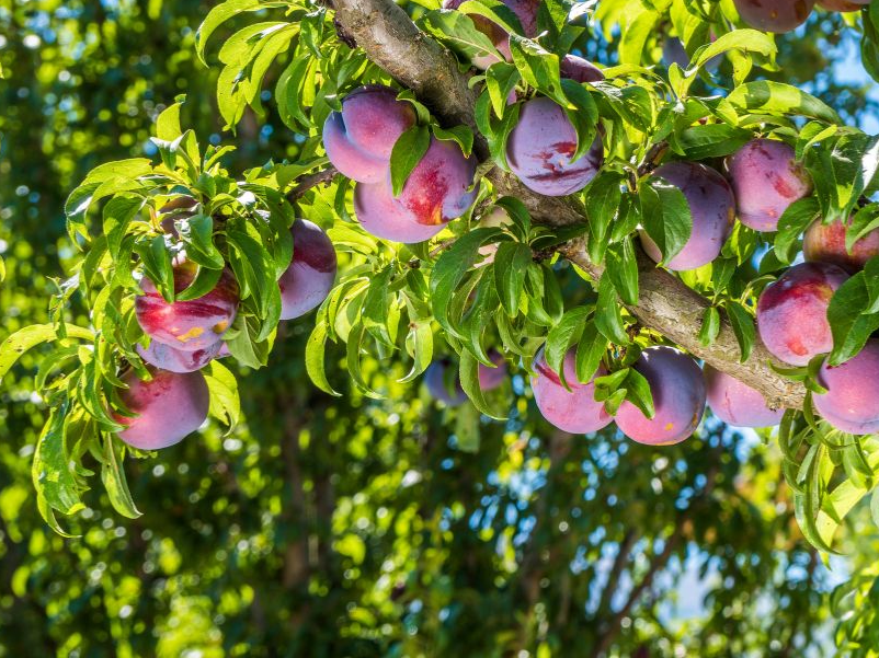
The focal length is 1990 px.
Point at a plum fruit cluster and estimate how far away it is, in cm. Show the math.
Pixel: (204, 337)
Opposite edges: (116, 422), (319, 228)
Apparent size = √((319 - 116)² + (422 - 228)²) = 281 px
Physical size ≈ 15.0 cm
Depth = focal length · physical size / apparent size = 1990 · 15.0 / 281 = 106.2 cm
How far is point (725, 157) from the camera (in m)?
1.076
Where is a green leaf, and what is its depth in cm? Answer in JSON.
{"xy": [29, 343], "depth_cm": 111.9}
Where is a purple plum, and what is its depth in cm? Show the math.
Pixel: (701, 215)
Opposite edges: (693, 268), (700, 165)
Apparent size = √((700 - 693)² + (268 - 165)²) = 103 px
Physical size ≈ 5.4 cm
Depth = focal length · physical size / apparent size = 1990 · 5.4 / 103 = 104.3 cm
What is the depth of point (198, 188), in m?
1.036
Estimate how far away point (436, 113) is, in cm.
105.4
